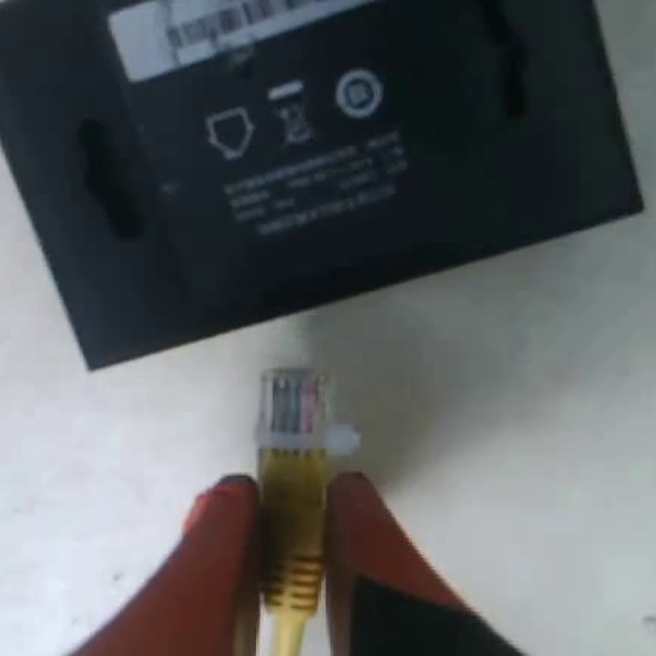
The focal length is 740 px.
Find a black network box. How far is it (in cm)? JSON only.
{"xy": [290, 168], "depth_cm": 10.1}
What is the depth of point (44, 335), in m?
0.13
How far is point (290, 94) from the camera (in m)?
0.10
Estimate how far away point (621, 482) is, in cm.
13.2
